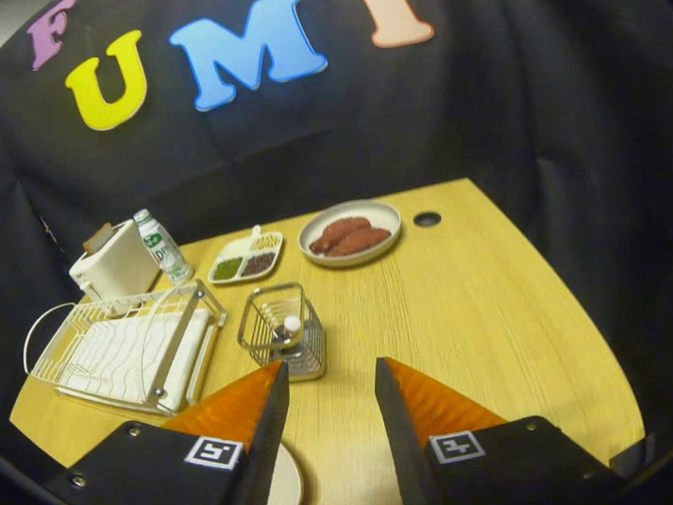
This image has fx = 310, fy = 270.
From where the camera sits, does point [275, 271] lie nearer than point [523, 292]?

no

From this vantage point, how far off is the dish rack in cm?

45.3 centimeters

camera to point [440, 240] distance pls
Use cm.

52.3 centimeters

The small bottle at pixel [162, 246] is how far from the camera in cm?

58.1 centimeters

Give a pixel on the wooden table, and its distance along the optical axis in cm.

[476, 335], 33.0 centimeters

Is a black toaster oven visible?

no

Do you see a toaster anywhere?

yes

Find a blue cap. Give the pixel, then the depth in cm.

not in this picture

